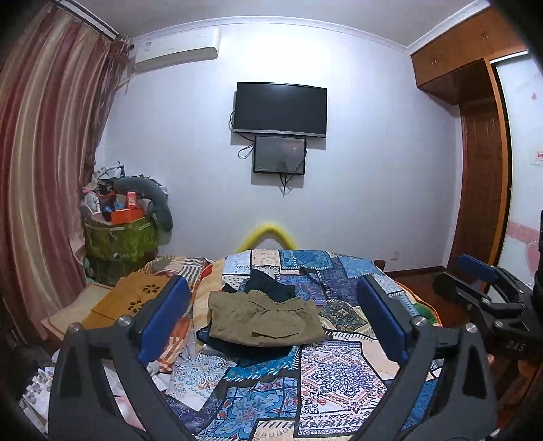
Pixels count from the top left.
Distance of the surface at (256, 89) from camera < 3 metres? (yes/no)
yes
Check the photo: how much farther is the surface at (359, 270) than the surface at (351, 371)? Measure in meters. Use a full sentence.
In this image, the surface at (359, 270) is behind the surface at (351, 371) by roughly 0.53 metres.
What's the spatial distance between the surface at (233, 115) and the surface at (359, 270)? Measure in meters. Use a full sentence.
The vector from the surface at (233, 115) to the surface at (359, 270) has a length of 1.35 metres.
What is the Euclidean distance between the surface at (256, 89) and the surface at (208, 149)? Measure in meters. Use a full sentence.
Between the surface at (256, 89) and the surface at (208, 149), the distance is 0.61 metres.
Camera distance of the surface at (233, 115)? Measure in meters. Use a full sentence.
The camera is separated from the surface at (233, 115) by 1.43 metres.
